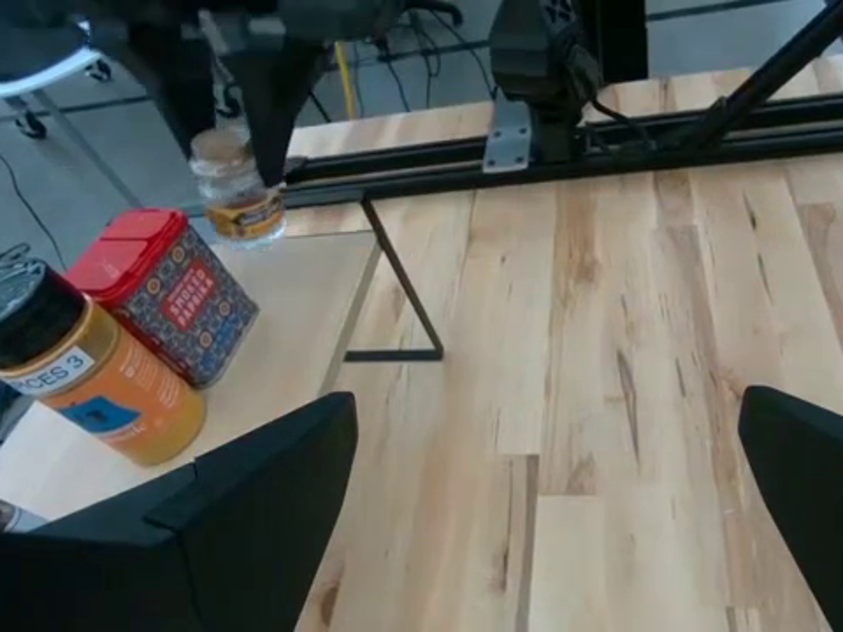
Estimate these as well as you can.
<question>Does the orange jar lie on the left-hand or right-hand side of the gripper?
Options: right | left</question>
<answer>left</answer>
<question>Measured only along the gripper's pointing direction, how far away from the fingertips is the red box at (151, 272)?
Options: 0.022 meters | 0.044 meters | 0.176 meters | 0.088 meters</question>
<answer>0.176 meters</answer>
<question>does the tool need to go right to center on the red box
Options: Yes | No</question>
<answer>No</answer>
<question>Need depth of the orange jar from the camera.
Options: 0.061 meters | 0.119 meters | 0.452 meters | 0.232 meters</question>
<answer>0.232 meters</answer>
